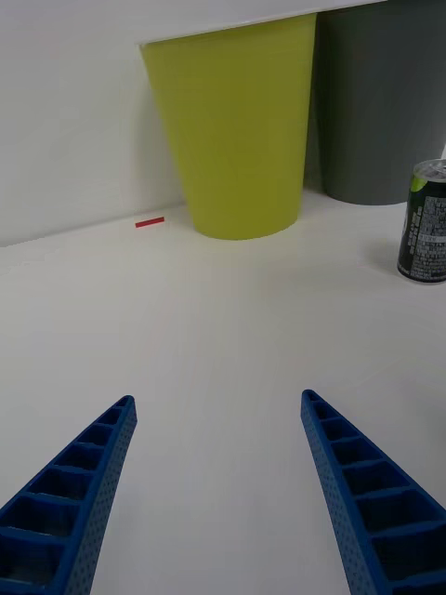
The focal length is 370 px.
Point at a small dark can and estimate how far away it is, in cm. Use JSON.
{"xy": [425, 223], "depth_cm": 32.0}
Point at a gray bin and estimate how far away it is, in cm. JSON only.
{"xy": [381, 101], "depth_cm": 42.5}
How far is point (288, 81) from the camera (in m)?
0.373
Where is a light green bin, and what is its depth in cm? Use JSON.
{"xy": [239, 125], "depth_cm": 38.7}
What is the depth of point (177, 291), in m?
0.407
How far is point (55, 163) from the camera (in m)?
0.529
